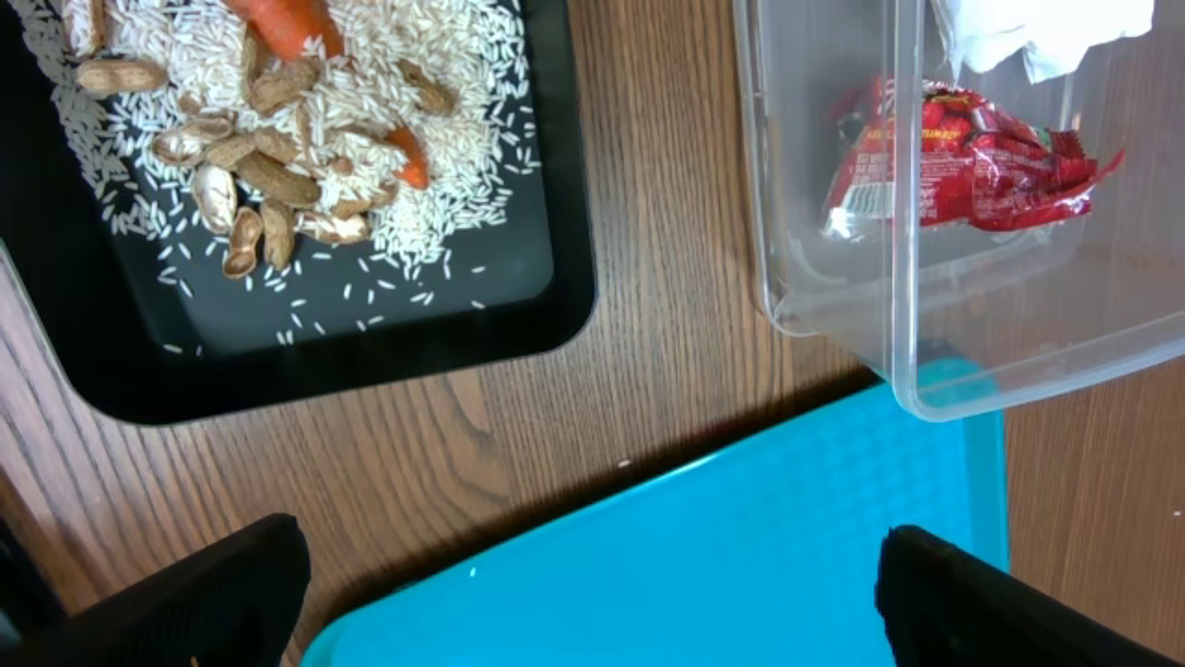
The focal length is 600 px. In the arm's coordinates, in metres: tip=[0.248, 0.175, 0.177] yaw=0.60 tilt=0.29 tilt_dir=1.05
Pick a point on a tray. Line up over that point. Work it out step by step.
Tray: at (113, 315)
Where the gripper would land: (485, 278)
Error right in the picture: about -0.141 m
Error up in the picture: about -0.006 m
Picture right, in the arm's axes = (cos(yaw), sin(yaw)) = (cos(0.60), sin(0.60)) = (0.825, 0.565)
Picture up, in the arm's axes = (-sin(yaw), cos(yaw)) = (-0.565, 0.825)
Move = error right * picture right + error up * picture up = -0.141 * (0.825, 0.565) + (-0.006) * (-0.565, 0.825) = (-0.113, -0.085) m
New position = tip + move = (0.248, 0.175) + (-0.113, -0.085) = (0.135, 0.090) m
Distance to move = sqrt((-0.113)^2 + (-0.085)^2) = 0.141 m
Lined up to begin with (within 0.02 m)? 0.141 >= 0.02, so no
